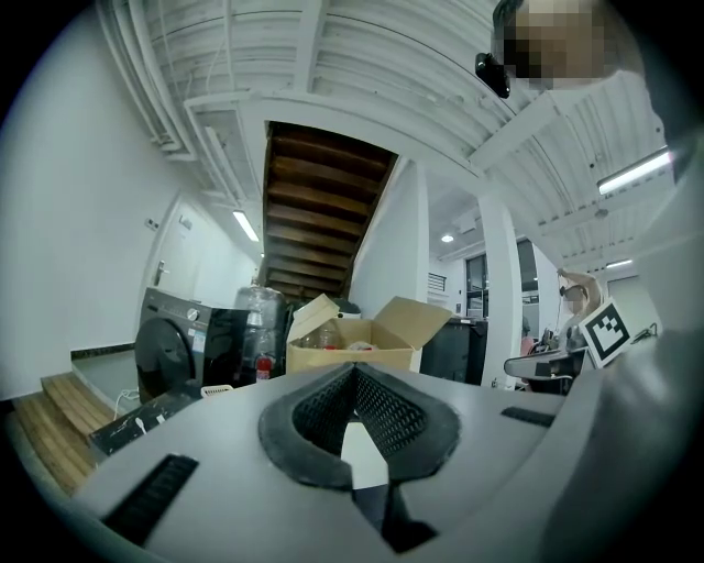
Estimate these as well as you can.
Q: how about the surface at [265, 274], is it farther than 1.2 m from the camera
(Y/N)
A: Y
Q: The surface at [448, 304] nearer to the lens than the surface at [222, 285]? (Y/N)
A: N
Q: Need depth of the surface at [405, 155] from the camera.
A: About 1.24 m
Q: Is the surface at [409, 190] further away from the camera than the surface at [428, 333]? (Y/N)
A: Y
